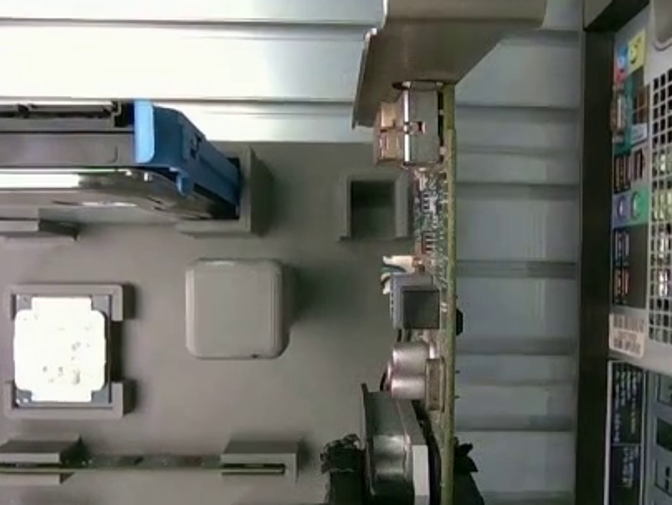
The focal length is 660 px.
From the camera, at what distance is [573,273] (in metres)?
0.328

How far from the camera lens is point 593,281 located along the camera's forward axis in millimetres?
313

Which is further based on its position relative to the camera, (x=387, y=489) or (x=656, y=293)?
(x=656, y=293)

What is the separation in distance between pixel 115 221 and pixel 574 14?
0.251 meters

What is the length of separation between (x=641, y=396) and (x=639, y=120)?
0.433 feet

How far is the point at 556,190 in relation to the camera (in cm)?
32.9

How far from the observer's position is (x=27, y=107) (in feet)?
0.599

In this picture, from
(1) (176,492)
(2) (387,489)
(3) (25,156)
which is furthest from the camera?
(1) (176,492)

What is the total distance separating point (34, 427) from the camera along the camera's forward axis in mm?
325

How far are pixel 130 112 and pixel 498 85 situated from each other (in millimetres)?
209

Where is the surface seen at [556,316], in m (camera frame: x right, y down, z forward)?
(0.113, 0.033, 0.328)

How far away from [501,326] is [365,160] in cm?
10.9

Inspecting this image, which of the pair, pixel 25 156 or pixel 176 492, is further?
pixel 176 492

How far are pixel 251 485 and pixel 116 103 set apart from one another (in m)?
0.212

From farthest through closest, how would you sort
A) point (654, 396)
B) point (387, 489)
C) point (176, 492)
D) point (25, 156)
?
1. point (176, 492)
2. point (654, 396)
3. point (25, 156)
4. point (387, 489)

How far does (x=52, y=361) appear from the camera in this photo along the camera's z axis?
1.030ft

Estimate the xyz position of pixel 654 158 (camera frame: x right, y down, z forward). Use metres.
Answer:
(0.136, -0.040, 0.273)

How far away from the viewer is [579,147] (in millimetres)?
318

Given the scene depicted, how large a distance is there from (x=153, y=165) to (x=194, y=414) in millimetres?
184

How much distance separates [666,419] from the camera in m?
0.292

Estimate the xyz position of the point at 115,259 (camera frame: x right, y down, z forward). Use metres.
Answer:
(-0.110, 0.004, 0.330)

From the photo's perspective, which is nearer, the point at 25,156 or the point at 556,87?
the point at 25,156

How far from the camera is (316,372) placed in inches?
12.88
